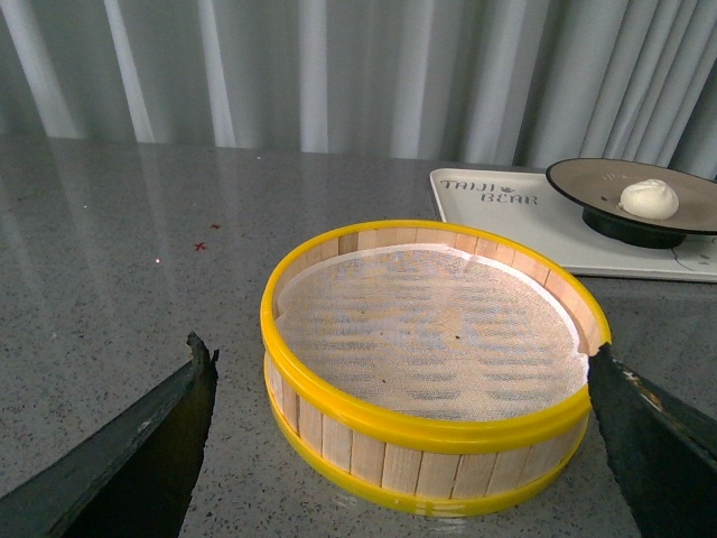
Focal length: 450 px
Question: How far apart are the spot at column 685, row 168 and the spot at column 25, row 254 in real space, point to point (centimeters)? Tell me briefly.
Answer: approx 95 cm

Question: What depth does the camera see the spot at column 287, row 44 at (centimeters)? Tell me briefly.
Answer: Estimated at 67 cm.

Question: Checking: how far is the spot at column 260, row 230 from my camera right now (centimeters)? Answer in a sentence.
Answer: I'd say 50 cm.

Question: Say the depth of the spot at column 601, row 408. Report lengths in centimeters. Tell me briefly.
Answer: Looks like 9 cm.

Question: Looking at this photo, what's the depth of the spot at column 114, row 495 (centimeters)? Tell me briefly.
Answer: Around 6 cm.

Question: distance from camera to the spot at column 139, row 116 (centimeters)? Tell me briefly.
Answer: Estimated at 72 cm.

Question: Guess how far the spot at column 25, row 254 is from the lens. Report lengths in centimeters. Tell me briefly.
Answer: 44 cm.

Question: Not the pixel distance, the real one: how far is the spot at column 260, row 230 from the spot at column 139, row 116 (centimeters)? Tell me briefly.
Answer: Roughly 39 cm in a straight line.

